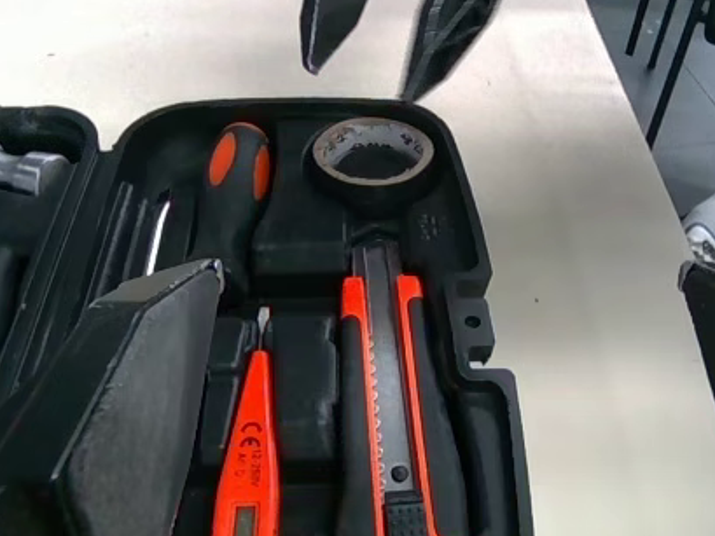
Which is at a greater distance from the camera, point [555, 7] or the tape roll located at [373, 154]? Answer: Point [555, 7].
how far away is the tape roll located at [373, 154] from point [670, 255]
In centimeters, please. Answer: 12.9 cm.
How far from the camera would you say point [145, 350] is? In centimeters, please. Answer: 7.6 cm.
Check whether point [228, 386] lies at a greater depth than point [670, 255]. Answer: No.
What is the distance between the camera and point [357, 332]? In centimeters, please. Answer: 23.2 cm.
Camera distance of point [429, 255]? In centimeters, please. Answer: 25.2 cm.
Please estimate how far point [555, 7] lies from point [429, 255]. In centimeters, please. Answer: 24.1 cm.
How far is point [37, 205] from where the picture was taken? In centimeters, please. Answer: 26.2 cm.
